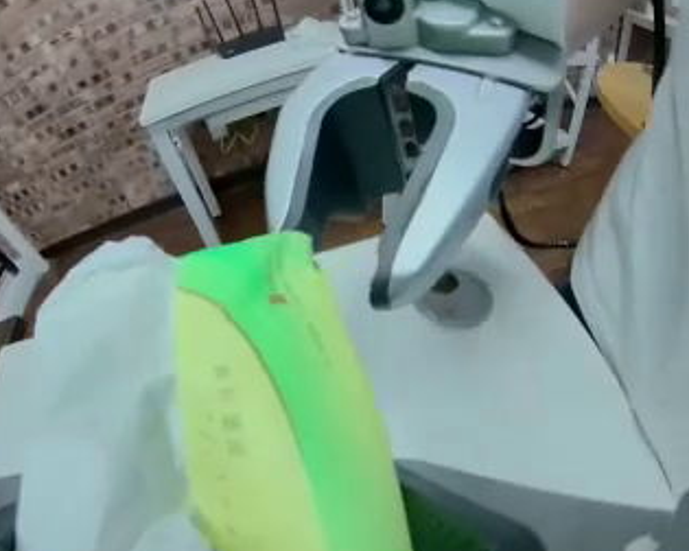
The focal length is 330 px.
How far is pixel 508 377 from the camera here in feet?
0.79

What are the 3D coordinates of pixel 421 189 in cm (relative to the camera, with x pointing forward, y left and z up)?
(10.9, -2.5, 2.7)

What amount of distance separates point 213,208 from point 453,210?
1718 mm

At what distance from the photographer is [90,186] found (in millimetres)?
1465

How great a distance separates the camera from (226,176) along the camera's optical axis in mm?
1721

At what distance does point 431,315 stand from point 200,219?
1.03m

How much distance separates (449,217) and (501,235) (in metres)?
0.27

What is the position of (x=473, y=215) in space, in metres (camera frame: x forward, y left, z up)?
(0.105, -0.040, 0.018)

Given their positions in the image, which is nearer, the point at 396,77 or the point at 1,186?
the point at 396,77

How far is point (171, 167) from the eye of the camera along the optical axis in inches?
35.55

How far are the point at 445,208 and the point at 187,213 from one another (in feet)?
6.20

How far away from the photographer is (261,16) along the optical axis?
1.30 m

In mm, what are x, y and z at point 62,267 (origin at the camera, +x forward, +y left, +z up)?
(1519, 1687, 79)

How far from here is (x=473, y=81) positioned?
12.2 cm

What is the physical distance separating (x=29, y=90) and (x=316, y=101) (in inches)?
73.56

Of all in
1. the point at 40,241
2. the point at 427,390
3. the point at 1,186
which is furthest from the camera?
the point at 40,241

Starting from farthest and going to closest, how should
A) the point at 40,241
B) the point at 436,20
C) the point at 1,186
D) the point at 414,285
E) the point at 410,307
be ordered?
the point at 40,241
the point at 1,186
the point at 410,307
the point at 436,20
the point at 414,285

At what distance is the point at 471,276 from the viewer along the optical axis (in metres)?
0.30

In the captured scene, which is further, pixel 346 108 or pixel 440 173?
pixel 346 108

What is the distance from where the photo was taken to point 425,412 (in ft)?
0.75

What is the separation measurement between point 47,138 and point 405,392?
198.0cm

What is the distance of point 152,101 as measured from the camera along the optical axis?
2.897 ft
